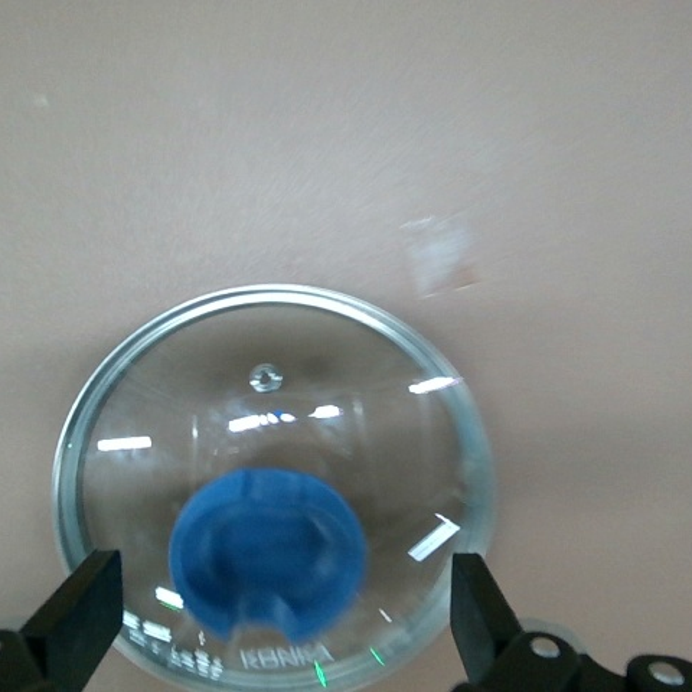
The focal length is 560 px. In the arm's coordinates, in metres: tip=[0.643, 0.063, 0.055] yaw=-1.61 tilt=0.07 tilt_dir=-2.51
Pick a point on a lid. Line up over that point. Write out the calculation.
Lid: pixel (277, 453)
Spot straight below the gripper: (290, 526)
Offset right in the image ≈ -0.006 m
Offset up in the image ≈ 0.013 m
Image right, in the arm's axes = (cos(yaw), sin(yaw)) = (cos(-1.61), sin(-1.61)) = (-0.039, -0.999)
Image up, in the arm's axes = (-sin(yaw), cos(yaw)) = (0.999, -0.039)
Move = offset right × image right + offset up × image up = -0.006 × (-0.039, -0.999) + 0.013 × (0.999, -0.039) = (0.013, 0.005) m
Target = tip + move = (0.643, 0.063) + (0.013, 0.005) = (0.656, 0.068) m
Length of the move = √(0.013² + 0.005²) = 0.014 m
Lined up already (within 0.02 m)? 0.014 < 0.02, so yes
